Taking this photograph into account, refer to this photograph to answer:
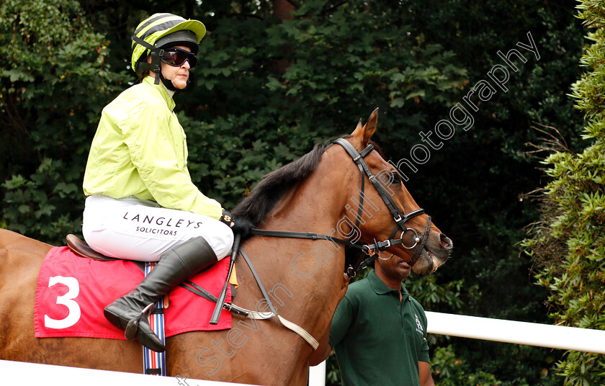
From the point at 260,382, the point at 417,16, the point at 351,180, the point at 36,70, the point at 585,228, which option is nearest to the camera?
the point at 260,382

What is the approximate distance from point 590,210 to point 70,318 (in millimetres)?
4197

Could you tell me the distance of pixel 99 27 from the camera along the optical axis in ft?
43.5

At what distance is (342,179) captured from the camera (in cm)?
574

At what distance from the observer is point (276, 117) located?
13.1 m

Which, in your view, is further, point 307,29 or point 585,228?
point 307,29

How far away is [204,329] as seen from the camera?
486cm

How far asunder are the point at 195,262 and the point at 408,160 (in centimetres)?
864

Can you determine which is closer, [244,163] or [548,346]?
[548,346]

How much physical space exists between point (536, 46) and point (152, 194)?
10339mm

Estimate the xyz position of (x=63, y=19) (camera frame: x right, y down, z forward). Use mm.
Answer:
(-2642, -1925, 11266)

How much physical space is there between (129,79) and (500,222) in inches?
237

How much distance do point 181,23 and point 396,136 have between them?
23.2 feet

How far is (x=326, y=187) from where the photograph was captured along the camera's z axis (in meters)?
5.71

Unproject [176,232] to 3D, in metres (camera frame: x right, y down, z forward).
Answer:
(-0.62, 0.20, 5.06)

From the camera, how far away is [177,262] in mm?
4816

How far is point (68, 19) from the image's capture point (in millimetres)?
11266

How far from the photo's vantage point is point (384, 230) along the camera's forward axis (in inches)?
228

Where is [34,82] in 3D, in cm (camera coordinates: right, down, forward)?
(-304, -125, 1155)

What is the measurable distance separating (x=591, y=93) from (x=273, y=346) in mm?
3916

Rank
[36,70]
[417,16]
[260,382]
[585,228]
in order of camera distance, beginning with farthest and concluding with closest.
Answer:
[417,16], [36,70], [585,228], [260,382]

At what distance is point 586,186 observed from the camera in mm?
7977
